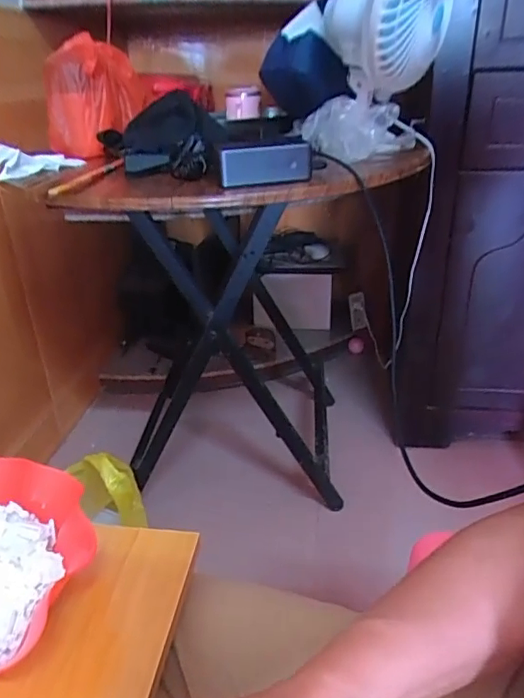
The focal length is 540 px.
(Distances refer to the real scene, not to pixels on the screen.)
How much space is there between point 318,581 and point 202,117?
3.171 feet

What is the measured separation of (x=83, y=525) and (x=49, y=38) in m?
1.174

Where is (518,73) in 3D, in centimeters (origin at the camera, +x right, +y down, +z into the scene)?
(47.0, -50.3, 98.3)

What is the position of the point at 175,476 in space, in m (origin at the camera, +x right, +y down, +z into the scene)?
(-0.229, 0.339, 1.432)

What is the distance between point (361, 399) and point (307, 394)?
0.165 meters

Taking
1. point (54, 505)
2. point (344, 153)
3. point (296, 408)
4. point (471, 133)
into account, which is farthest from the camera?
point (296, 408)

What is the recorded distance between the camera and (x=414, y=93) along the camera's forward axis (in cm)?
95.2

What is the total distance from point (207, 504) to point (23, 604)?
3.200ft

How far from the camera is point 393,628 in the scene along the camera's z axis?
0.316 m

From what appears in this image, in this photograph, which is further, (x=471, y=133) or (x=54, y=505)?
(x=471, y=133)

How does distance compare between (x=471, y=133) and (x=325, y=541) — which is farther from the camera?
(x=325, y=541)

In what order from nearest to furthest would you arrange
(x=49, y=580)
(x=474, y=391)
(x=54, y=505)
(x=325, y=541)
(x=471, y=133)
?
(x=49, y=580) → (x=54, y=505) → (x=471, y=133) → (x=325, y=541) → (x=474, y=391)

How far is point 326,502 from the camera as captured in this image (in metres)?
1.183

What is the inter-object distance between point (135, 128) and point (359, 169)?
423mm

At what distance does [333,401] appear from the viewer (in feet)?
5.169

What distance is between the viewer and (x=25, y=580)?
1.306ft

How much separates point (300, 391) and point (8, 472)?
124.7 centimetres

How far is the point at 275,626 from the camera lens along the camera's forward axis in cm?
43.9

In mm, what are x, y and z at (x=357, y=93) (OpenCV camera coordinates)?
(168, -452, 948)

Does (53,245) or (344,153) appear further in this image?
(53,245)

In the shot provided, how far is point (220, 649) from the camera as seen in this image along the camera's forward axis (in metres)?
0.427

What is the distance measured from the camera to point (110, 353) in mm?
1816

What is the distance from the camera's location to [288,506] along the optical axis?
1.251 m
